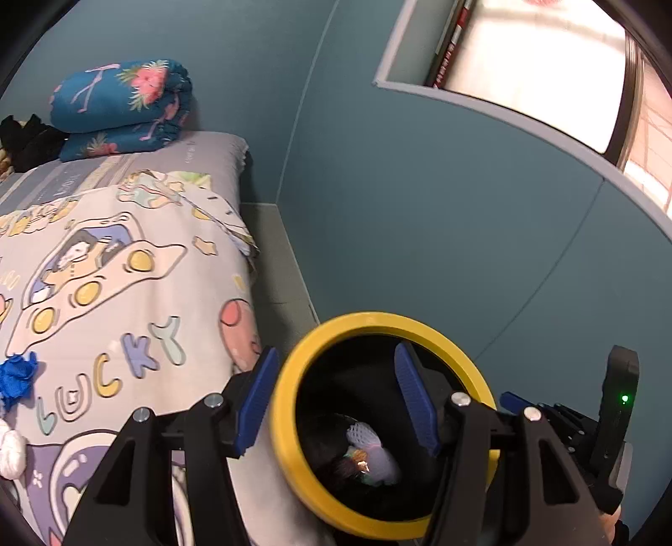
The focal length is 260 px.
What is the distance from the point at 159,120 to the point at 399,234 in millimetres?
1065

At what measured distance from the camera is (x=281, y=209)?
5.009 feet

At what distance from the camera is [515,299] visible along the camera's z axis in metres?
0.324

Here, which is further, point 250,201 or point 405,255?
point 250,201

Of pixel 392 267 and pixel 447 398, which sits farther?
pixel 392 267

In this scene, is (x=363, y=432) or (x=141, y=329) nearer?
(x=141, y=329)

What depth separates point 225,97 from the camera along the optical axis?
3.392 feet

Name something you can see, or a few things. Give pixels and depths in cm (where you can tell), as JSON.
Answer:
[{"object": "narrow floor strip", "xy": [282, 273], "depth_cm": 116.9}, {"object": "blue scrap", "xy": [17, 376]}, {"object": "folded blue floral blanket", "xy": [122, 105]}, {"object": "white wad", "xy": [11, 454]}, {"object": "blue wall", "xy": [420, 210], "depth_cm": 50.9}, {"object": "cartoon duvet", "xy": [105, 294]}]

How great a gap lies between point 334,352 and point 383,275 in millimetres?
372

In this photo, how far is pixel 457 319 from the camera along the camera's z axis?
1.418 ft

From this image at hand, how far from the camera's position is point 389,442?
0.362m

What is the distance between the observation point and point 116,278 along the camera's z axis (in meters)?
0.261

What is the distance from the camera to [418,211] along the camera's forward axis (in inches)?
20.23

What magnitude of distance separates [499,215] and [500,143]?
4.95 inches

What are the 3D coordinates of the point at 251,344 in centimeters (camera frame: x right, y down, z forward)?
(-12.0, 8.4, 34.8)

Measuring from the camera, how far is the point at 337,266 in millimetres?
872

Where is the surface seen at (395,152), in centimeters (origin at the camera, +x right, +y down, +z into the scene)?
(14.7, -32.9, 56.6)

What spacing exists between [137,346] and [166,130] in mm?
1093
